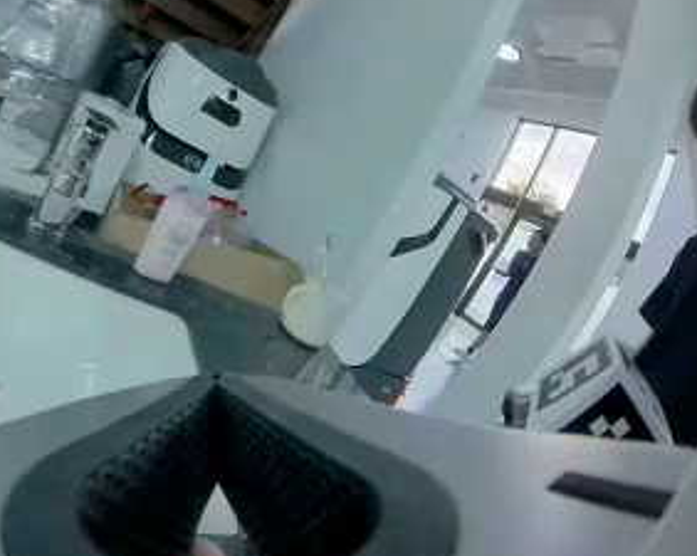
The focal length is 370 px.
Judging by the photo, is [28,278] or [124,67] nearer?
[28,278]

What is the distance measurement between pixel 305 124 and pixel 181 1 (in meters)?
1.365

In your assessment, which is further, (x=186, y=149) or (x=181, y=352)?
(x=186, y=149)

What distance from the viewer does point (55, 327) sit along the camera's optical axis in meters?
0.352

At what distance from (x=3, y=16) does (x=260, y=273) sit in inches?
49.92

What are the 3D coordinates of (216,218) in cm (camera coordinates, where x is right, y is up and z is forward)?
(-45.5, 20.1, 124.1)

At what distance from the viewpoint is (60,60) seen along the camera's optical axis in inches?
35.59

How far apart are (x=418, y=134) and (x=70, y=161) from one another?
0.881 meters

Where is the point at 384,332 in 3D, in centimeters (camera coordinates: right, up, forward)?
(14.3, -21.4, 156.1)

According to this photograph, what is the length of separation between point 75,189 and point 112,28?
1195mm

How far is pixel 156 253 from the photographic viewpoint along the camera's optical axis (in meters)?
0.448

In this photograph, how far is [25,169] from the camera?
0.730 metres

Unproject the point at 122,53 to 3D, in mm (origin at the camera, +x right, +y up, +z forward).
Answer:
(-1215, 1265, 1569)

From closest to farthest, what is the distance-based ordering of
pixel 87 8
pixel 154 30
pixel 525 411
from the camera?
pixel 525 411, pixel 87 8, pixel 154 30

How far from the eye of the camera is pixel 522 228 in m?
6.439

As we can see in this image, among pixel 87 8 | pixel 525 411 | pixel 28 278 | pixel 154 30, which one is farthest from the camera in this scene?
pixel 154 30

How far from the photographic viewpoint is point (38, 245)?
33.6 cm

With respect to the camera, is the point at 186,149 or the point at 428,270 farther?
the point at 428,270

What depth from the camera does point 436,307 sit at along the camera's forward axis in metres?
1.665

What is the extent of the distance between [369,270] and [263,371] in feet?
2.101

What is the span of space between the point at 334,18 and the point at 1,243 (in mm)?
1806

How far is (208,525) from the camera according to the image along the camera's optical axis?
23.3 centimetres

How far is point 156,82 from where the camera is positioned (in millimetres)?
1149
